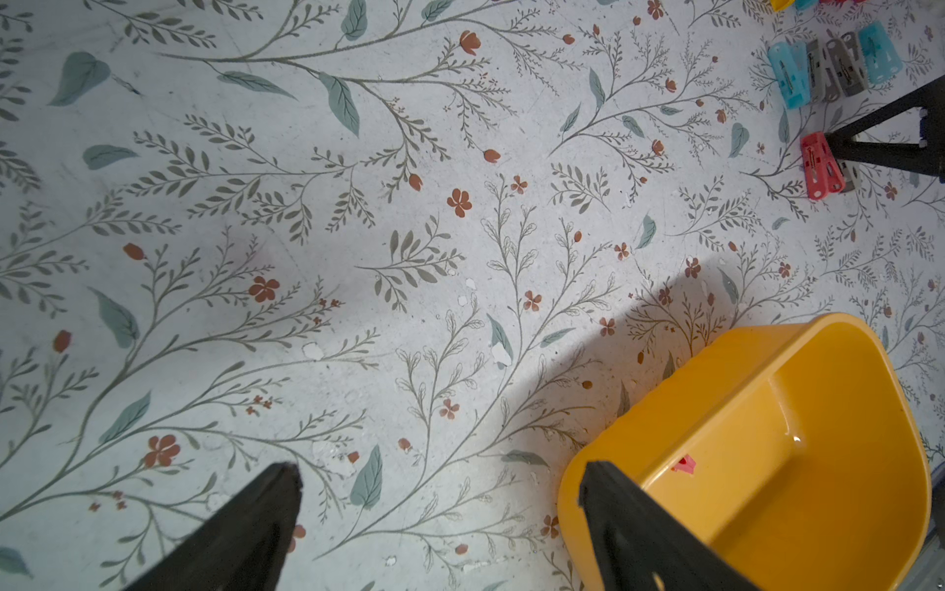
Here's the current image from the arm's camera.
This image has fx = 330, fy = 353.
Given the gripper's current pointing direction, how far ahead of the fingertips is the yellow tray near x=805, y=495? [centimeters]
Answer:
10.5
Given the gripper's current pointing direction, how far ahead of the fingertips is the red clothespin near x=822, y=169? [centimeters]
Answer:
25.6
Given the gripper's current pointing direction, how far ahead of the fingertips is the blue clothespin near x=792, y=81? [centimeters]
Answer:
29.5
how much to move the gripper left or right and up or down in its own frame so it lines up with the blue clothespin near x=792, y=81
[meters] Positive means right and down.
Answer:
0.314, -0.114
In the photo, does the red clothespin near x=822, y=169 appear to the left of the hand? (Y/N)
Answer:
N
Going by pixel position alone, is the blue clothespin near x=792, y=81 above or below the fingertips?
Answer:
above
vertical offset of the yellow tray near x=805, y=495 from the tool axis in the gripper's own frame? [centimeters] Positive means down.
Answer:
16.8
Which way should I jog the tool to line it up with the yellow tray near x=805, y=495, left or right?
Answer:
right
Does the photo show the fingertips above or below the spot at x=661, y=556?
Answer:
above
